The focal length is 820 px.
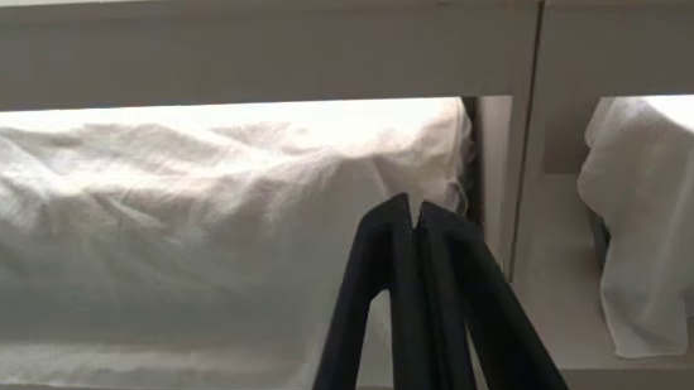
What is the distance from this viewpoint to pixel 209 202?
95.3 cm

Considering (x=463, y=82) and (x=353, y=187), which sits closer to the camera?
(x=463, y=82)

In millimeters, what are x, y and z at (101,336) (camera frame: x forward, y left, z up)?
(1017, 307, -177)

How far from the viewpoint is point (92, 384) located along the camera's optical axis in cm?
100.4

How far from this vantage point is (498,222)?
809mm

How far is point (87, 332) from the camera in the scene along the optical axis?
3.341 feet

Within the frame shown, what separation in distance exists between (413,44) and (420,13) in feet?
0.093

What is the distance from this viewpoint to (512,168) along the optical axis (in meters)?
0.756

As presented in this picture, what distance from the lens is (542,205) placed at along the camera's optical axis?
1.142 metres

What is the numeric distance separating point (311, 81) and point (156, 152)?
371 millimetres

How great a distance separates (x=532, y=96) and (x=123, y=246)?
1.719 feet

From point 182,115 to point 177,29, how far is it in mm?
362

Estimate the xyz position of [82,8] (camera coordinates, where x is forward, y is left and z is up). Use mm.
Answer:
(648, 204, 143)

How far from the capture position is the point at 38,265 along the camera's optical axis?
3.293 ft

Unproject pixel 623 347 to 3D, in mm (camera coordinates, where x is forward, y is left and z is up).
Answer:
(972, -328, -183)

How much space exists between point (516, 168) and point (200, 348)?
1.524ft

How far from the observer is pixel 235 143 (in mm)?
986

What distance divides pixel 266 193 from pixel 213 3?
335 millimetres

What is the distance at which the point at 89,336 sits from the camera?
1.018 metres
